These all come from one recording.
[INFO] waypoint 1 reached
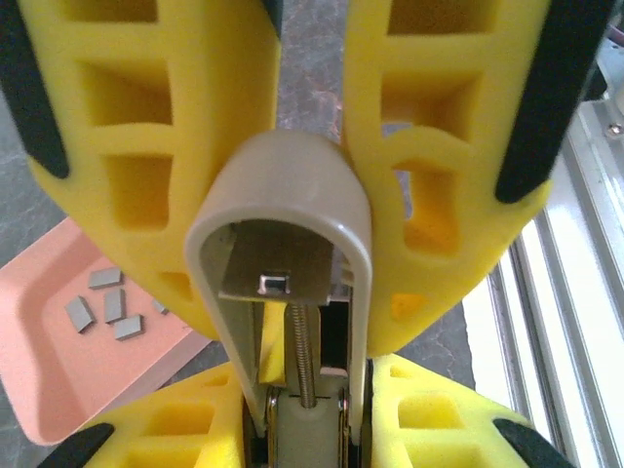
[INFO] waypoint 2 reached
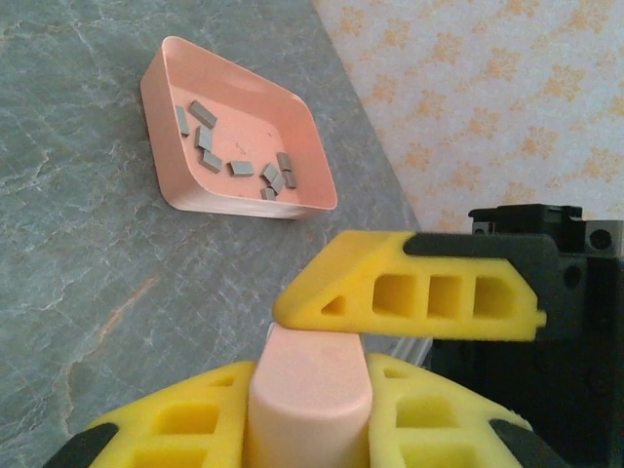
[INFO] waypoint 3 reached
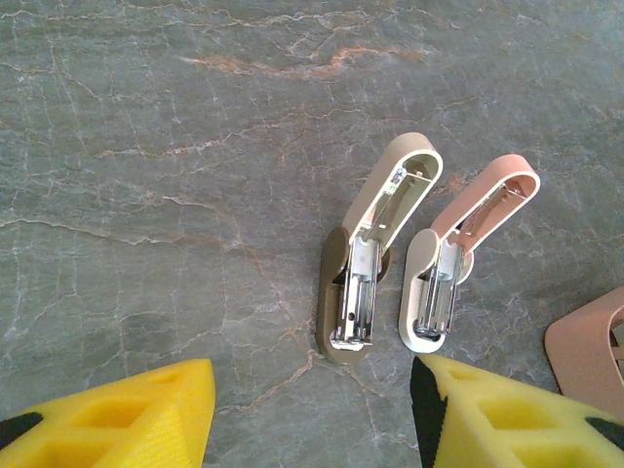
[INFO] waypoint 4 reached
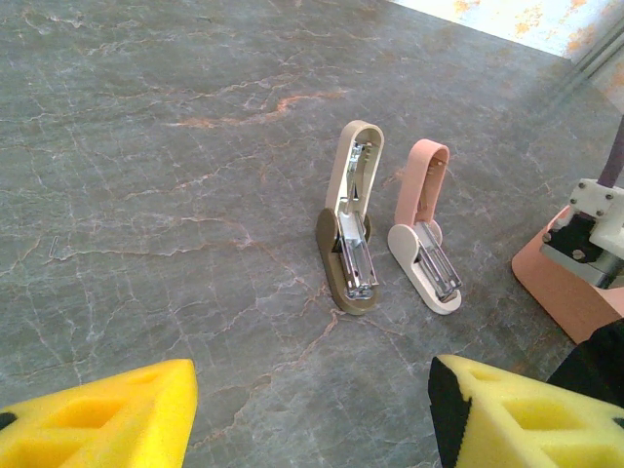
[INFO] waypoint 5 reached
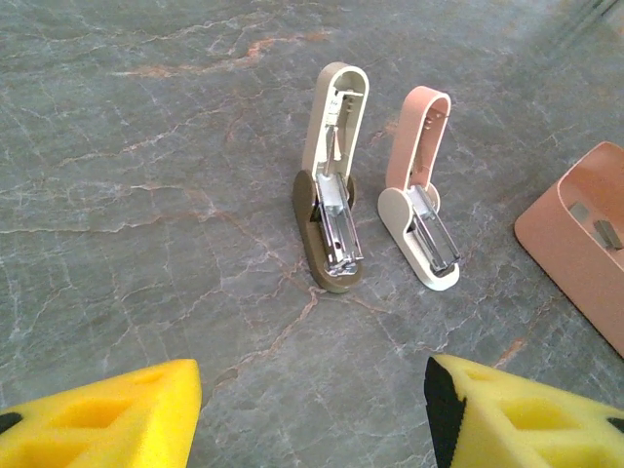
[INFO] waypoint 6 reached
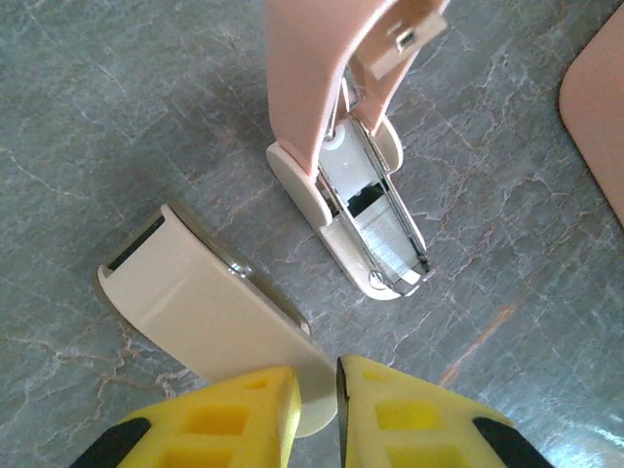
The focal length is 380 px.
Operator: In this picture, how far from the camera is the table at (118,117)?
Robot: The camera is 9.7 cm from the table at (118,117).
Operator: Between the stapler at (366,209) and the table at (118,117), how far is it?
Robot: Around 6.8 cm.
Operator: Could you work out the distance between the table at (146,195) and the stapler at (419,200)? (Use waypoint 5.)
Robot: About 15.1 cm.
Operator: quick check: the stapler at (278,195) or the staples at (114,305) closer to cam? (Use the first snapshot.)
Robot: The stapler, by the look of it.
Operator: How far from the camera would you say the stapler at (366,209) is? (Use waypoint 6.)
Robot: Its depth is about 10.5 cm.
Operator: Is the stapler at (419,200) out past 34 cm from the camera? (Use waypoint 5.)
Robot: no
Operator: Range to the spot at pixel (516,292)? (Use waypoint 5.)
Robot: Depth: 24.7 cm.
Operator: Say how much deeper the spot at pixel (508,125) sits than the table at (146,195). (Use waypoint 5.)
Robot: It's 16.0 cm deeper.
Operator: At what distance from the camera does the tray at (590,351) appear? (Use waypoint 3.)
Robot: That's 22.0 cm.
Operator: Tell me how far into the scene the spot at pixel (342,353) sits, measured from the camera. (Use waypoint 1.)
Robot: 7.1 cm, roughly.
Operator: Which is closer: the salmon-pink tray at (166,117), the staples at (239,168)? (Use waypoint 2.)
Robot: The nearer one is the salmon-pink tray.
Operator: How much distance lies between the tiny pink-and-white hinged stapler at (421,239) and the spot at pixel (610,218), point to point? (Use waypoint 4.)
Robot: Straight line: 10.1 cm.
